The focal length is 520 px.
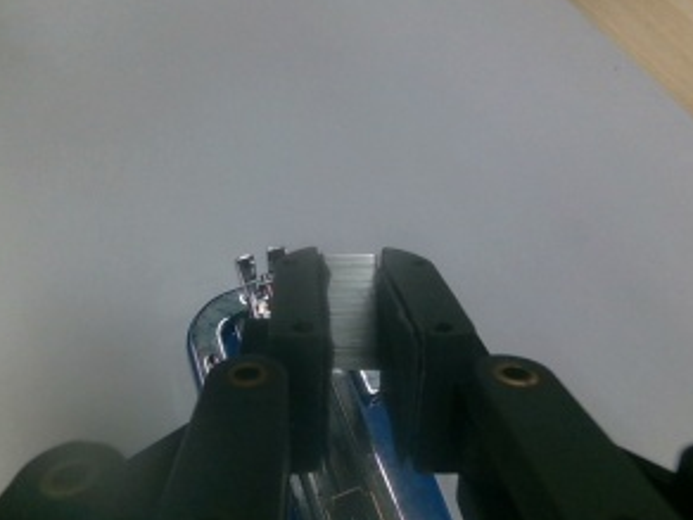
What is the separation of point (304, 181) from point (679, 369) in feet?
0.475

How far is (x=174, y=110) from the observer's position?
0.222 m

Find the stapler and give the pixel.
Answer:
(340,333)

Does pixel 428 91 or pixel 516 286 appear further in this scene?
pixel 428 91

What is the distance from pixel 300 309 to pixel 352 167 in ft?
0.447

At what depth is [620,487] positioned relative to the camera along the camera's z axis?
0.053 metres

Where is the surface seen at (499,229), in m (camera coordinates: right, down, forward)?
(0.057, -0.012, 0.200)

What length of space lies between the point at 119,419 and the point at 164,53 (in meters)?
0.172

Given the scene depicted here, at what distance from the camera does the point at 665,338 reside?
182 mm

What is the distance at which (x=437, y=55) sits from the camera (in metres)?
0.248

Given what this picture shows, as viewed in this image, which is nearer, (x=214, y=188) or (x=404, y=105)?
(x=214, y=188)

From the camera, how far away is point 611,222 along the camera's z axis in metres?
0.205

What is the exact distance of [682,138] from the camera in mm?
228

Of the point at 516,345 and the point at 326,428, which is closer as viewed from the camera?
the point at 326,428

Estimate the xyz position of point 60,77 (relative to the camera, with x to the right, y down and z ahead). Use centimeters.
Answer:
(-13.4, -8.6, 22.9)

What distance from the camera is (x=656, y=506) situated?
5.1cm

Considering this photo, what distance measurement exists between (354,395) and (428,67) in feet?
0.572

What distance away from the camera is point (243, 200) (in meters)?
0.200
